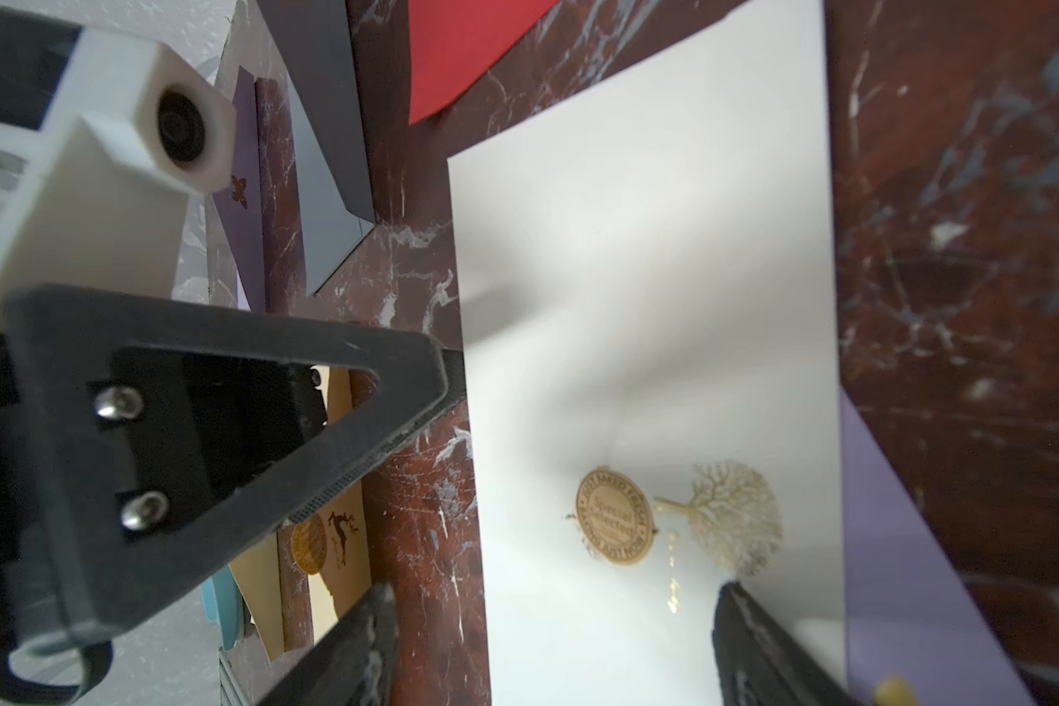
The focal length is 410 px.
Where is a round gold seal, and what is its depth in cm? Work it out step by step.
Position in the image: (613, 510)
Opposite edges: (581, 483), (648, 549)
Size in the image = sqrt((648 - 581)^2 + (549 - 483)^2) = 94 px
Actual size: about 2.5 cm
Distance = focal length * actual size / size in the image = 410 * 2.5 / 94 = 10.9 cm
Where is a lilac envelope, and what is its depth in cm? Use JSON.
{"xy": [916, 631], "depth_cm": 7.4}
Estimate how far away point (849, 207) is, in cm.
8.1
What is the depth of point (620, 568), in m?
0.117
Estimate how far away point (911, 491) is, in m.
0.075
